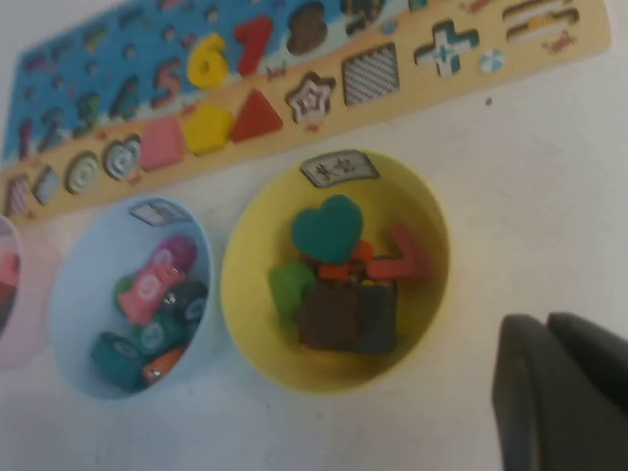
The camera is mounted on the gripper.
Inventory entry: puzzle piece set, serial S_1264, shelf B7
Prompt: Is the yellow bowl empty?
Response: No, the yellow bowl has several colorful pieces in it.

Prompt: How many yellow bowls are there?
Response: One yellow bowl

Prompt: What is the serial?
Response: S_1264

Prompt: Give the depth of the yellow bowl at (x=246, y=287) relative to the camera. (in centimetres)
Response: 32.9 cm

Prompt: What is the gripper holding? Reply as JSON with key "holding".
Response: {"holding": null}

